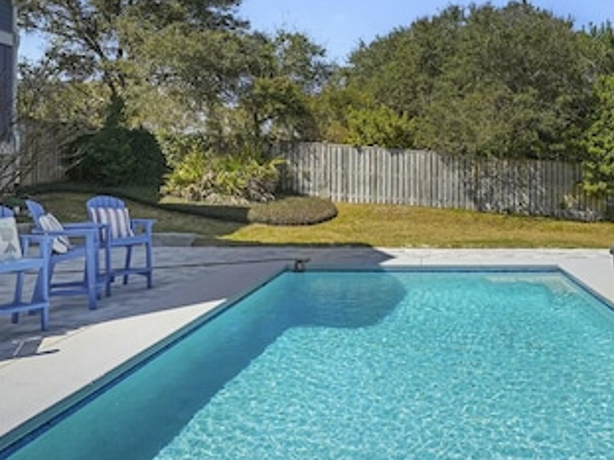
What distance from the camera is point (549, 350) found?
571 cm

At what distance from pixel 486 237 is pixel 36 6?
19.0m

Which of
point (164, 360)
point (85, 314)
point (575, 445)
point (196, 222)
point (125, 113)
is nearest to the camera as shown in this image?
point (575, 445)

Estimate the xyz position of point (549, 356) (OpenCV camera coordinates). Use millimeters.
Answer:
(2011, 1055, 5529)

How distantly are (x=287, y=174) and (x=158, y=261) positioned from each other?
8.54 meters

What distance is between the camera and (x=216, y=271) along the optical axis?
9545mm

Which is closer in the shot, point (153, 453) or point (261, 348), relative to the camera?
point (153, 453)

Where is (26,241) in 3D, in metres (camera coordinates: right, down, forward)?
(-2.48, 0.08, 6.83)

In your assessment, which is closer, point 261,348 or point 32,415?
point 32,415

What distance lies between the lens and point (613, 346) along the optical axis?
572 cm

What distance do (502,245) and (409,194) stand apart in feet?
19.8

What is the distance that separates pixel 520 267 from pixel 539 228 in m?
6.94

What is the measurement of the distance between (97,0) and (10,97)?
498 inches

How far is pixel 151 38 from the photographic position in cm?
1836

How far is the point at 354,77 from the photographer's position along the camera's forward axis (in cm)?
3108

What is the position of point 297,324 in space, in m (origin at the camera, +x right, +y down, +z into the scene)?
(-0.07, 0.92, 6.94)

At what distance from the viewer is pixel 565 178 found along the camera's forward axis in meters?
17.1

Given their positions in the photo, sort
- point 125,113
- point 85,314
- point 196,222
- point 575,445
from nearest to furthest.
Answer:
point 575,445 → point 85,314 → point 196,222 → point 125,113

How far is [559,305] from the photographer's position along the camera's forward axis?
7.56 metres

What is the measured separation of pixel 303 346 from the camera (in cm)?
611

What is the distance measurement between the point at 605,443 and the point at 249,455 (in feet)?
6.49

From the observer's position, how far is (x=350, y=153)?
18.6m

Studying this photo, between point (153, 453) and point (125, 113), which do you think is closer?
point (153, 453)
